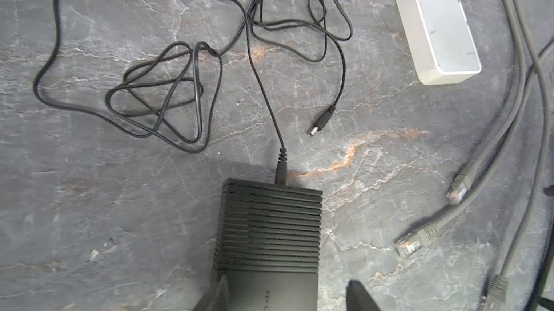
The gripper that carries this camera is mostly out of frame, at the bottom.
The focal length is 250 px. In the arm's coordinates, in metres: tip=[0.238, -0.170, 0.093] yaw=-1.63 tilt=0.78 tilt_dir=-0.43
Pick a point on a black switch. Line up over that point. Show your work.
Black switch: at (269, 230)
Where the gripper would land: (245, 273)
Error right in the picture: about 0.014 m
Error up in the picture: about 0.023 m
Picture right, in the arm's axes = (cos(yaw), sin(yaw)) = (cos(-1.63), sin(-1.63)) = (-0.059, -0.998)
Picture up, in the arm's axes = (-sin(yaw), cos(yaw)) = (0.998, -0.059)
Move = error right * picture right + error up * picture up = 0.014 * (-0.059, -0.998) + 0.023 * (0.998, -0.059) = (0.022, -0.015) m
Goal = tip + move = (0.238, -0.170) + (0.022, -0.015) = (0.260, -0.185) m
Length of the move = sqrt(0.022^2 + (-0.015)^2) = 0.027 m
Already lined up (within 0.02 m)? 0.027 >= 0.02, so no
